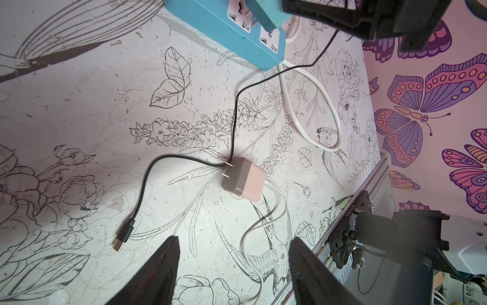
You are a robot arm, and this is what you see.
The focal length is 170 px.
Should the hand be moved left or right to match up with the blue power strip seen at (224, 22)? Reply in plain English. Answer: The side of the gripper that the blue power strip seen at (224, 22) is on is the left.
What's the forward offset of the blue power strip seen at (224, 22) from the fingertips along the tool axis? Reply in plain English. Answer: The approach-axis offset between the TCP and the blue power strip seen at (224, 22) is 6.4 inches.
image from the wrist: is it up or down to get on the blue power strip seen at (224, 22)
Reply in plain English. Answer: In the camera picture, the vertical way to aim at the blue power strip seen at (224, 22) is up.
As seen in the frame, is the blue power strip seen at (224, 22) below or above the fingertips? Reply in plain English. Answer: In the frame, the blue power strip seen at (224, 22) is above the fingertips.
